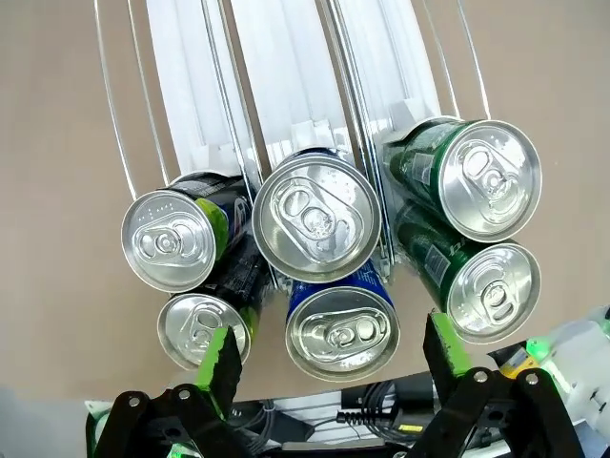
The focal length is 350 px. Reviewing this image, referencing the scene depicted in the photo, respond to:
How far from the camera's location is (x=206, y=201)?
0.162 metres

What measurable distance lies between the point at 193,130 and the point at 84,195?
0.131m

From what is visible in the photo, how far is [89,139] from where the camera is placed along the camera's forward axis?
0.876 ft

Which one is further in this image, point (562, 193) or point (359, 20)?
point (562, 193)

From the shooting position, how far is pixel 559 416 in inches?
2.69

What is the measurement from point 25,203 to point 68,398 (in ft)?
0.895

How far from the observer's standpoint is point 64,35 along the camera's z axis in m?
0.239

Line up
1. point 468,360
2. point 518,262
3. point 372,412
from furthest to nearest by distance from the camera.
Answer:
point 372,412, point 518,262, point 468,360

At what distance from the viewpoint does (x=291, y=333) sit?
5.81 inches

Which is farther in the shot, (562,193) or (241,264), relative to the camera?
(562,193)

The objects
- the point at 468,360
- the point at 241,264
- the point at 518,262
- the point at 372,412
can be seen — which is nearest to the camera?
the point at 468,360

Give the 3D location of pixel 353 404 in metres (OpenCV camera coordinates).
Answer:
(0.077, 0.267, 0.491)

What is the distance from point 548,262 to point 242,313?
29.5 cm

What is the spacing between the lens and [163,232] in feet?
0.504

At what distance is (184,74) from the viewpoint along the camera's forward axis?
24.4 centimetres

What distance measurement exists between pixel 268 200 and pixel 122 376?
334mm

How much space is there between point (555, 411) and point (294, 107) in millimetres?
244

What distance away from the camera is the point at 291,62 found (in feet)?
0.791

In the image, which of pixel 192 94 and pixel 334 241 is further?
pixel 192 94

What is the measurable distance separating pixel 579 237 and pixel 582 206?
0.032 metres

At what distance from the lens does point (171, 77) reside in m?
0.245

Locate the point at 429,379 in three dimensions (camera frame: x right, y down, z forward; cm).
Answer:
(19.2, 22.3, 47.3)

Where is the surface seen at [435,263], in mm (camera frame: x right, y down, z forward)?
(64, 15, 161)
